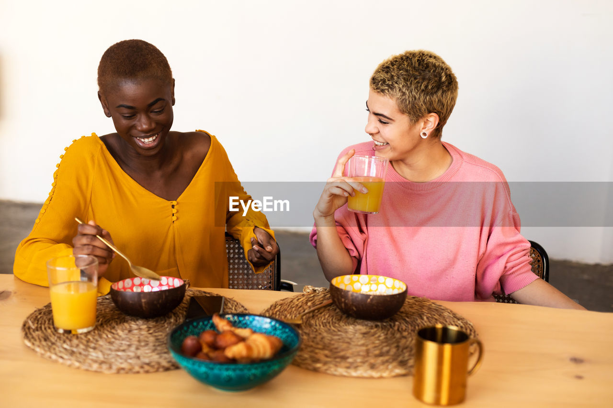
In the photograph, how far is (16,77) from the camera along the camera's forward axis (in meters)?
4.59

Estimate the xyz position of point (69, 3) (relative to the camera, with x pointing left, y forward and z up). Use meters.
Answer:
(1.95, 4.43, 1.65)

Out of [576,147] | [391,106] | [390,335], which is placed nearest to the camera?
[390,335]

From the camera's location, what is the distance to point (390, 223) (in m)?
1.79

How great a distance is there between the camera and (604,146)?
390cm

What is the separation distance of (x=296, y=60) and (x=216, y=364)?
3.65 m

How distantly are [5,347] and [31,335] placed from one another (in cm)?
5

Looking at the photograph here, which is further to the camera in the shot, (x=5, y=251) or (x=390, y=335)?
(x=5, y=251)

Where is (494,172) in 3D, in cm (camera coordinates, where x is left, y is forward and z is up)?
(-61, 175, 10)

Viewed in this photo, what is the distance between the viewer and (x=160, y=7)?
4270 mm

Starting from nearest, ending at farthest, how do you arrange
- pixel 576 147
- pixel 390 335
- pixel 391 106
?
1. pixel 390 335
2. pixel 391 106
3. pixel 576 147

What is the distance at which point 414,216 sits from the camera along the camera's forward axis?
69.7 inches

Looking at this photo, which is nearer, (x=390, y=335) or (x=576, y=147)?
(x=390, y=335)

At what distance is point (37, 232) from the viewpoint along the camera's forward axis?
4.89 feet

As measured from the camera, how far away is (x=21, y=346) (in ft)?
3.38

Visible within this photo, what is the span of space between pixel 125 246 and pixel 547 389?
128 centimetres

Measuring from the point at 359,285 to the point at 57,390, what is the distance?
0.66 meters

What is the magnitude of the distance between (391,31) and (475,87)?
74 centimetres

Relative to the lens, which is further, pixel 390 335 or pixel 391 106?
pixel 391 106

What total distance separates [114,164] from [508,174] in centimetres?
314

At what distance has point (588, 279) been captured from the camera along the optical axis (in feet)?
12.6

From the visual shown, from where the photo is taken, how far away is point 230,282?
1.88 meters

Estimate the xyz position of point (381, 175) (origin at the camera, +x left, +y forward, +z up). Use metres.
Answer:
(-0.22, 1.55, 0.08)
